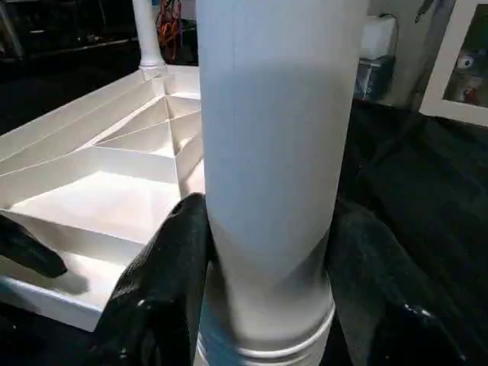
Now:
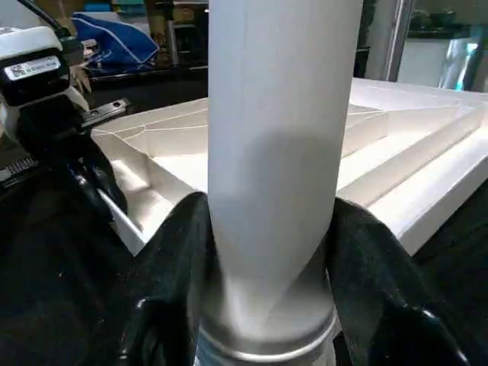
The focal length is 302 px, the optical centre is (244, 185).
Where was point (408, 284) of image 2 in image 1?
on the gripper
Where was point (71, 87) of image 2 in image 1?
out of view
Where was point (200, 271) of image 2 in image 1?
on the gripper
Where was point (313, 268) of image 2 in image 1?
on the gripper
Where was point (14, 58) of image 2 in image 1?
out of view
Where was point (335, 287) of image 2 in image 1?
on the gripper
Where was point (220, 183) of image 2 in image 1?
moved
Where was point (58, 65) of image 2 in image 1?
out of view
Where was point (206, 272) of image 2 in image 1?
on the gripper
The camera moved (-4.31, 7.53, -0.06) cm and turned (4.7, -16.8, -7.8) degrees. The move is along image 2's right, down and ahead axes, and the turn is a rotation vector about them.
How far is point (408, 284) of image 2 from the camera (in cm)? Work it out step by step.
Match in image 1: it moves with the camera, so can't triangulate
Estimated depth ≈ 6.3 cm
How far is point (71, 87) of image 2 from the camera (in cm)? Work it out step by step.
Match in image 1: out of view, so can't triangulate
Estimated depth ≈ 26.0 cm
